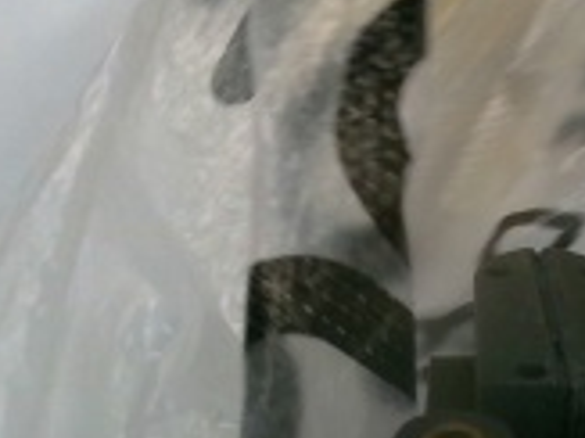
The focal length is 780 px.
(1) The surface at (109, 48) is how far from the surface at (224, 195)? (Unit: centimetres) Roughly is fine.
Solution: 5 cm
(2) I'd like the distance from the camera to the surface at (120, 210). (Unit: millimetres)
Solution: 110 mm
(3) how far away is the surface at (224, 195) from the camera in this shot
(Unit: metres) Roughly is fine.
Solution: 0.11 m
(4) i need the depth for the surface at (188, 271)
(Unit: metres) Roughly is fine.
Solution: 0.10 m
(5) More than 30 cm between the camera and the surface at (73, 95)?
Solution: no
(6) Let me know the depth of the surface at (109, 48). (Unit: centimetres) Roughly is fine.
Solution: 15 cm
